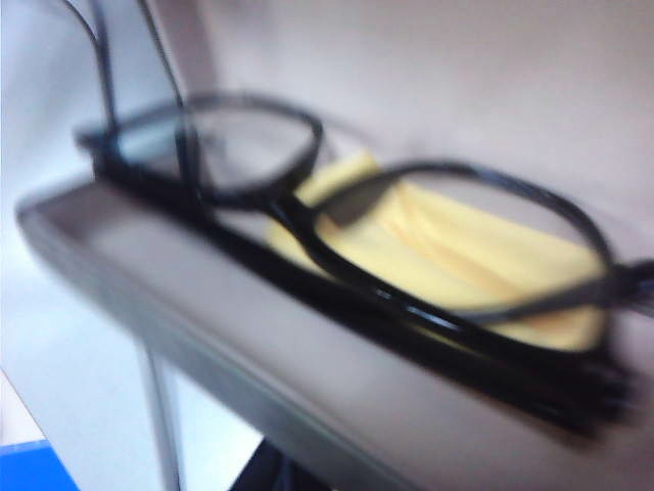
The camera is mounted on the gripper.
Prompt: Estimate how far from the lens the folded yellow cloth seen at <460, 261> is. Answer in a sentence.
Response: I'd estimate 11.4 centimeters.

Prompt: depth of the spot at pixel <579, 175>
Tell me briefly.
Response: Somewhere near 11.7 centimeters.

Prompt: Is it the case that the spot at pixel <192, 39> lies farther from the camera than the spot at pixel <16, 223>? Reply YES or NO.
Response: NO

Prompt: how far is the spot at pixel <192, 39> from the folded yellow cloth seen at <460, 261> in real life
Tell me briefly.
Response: Roughly 14.3 centimeters in a straight line.

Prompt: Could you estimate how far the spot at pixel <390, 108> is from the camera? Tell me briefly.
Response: Depth: 14.4 centimeters.

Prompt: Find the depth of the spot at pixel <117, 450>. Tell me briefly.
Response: Roughly 18.0 centimeters from the viewpoint.

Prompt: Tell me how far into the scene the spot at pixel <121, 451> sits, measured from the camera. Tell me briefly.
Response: About 18.0 centimeters.

